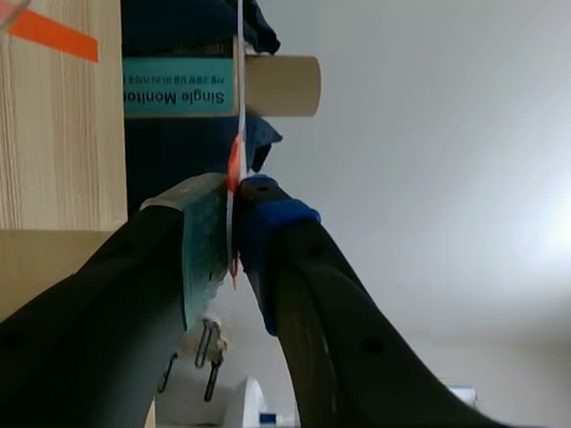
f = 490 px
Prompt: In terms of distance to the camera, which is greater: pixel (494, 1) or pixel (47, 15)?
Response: pixel (494, 1)

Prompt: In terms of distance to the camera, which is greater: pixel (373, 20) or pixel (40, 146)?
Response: pixel (373, 20)

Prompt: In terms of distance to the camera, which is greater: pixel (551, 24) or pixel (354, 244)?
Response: pixel (354, 244)

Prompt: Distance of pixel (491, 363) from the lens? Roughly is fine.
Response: approx. 2428 mm

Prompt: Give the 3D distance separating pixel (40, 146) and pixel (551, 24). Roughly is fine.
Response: approx. 1026 mm

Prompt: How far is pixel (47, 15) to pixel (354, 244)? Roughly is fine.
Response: approx. 1475 mm

